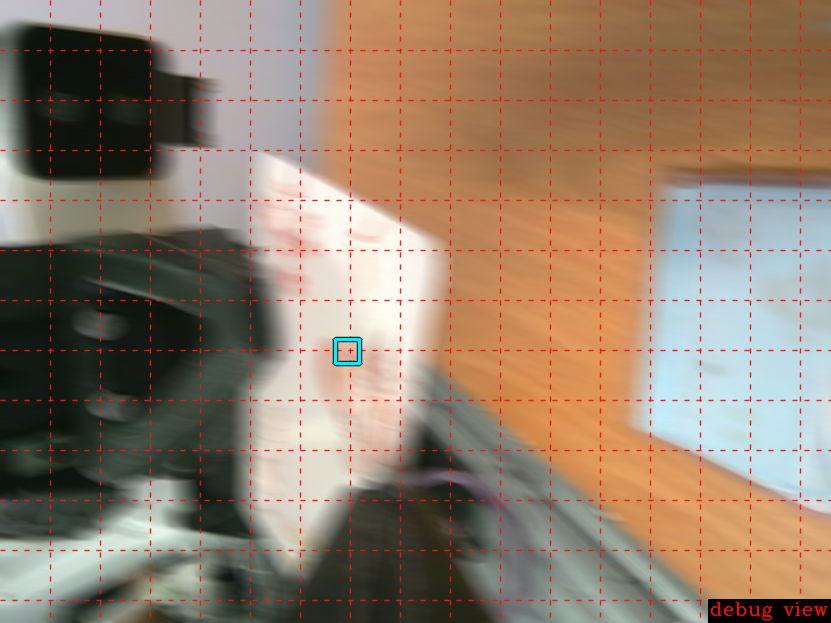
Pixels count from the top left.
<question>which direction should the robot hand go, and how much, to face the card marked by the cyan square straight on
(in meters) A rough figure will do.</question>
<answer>0.01 to the left and 0.02 up</answer>
